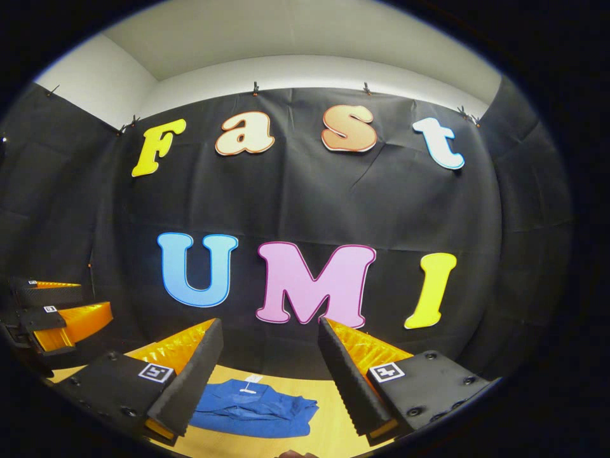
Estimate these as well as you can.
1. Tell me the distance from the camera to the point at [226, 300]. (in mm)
635
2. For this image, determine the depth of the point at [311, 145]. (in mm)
664
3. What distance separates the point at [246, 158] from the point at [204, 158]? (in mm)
176
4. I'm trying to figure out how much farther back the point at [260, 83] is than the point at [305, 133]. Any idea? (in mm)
106
